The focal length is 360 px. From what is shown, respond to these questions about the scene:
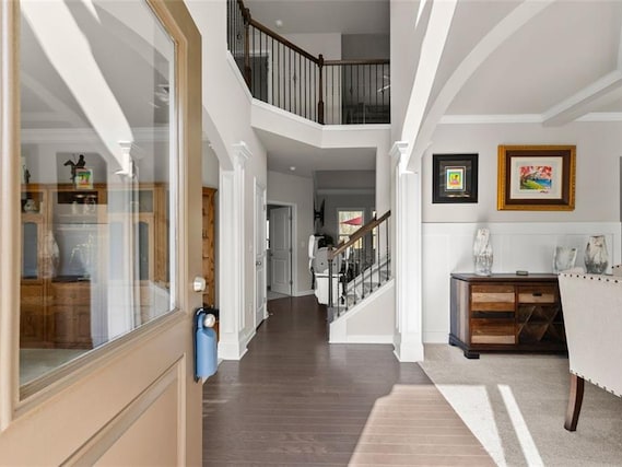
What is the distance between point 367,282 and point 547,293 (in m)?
2.00

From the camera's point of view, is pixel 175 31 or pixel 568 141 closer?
pixel 175 31

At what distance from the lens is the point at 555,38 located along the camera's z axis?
267 centimetres

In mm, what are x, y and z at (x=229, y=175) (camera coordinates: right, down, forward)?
(-838, -594, 3723)

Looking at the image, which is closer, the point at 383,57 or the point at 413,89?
the point at 413,89

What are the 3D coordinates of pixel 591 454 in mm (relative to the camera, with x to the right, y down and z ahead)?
(1525, 1198, 1957)

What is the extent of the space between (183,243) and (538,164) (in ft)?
13.7

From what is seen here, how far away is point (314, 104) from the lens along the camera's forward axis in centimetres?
649

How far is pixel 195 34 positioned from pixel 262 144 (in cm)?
384

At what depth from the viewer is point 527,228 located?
4047mm

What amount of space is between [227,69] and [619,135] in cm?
425

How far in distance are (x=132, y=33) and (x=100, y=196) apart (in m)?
0.60

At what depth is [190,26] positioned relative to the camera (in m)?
1.28

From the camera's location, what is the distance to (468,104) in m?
3.79

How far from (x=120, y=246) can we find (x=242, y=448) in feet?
4.65

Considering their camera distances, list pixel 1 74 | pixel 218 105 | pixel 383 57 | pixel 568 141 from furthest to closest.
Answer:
pixel 383 57
pixel 568 141
pixel 218 105
pixel 1 74

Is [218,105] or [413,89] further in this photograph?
[218,105]

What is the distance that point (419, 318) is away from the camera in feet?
11.6

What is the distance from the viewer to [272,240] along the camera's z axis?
26.1ft

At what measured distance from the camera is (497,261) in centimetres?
407

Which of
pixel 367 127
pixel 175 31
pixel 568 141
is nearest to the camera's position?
pixel 175 31

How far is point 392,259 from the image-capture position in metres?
4.06

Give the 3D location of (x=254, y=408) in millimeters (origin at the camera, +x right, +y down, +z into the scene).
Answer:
(-392, 1209, 2511)
